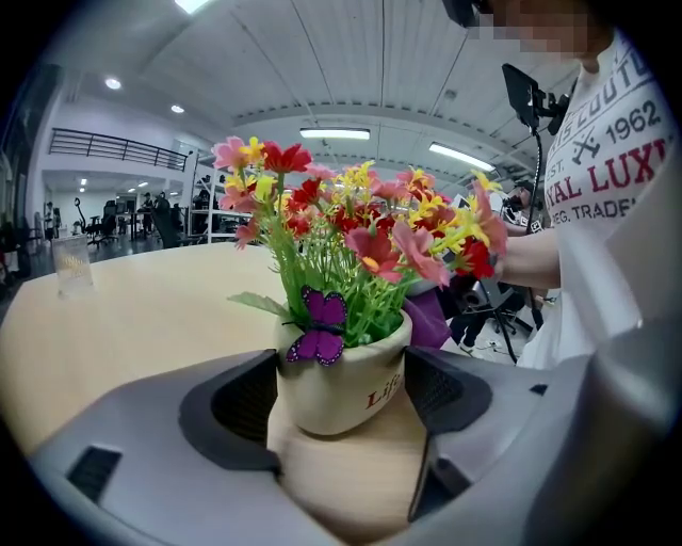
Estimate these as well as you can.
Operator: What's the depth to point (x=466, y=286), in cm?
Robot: Its depth is about 17.9 cm.
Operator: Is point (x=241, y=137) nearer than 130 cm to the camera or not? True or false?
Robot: False
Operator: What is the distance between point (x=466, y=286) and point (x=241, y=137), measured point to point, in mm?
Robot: approx 4489 mm
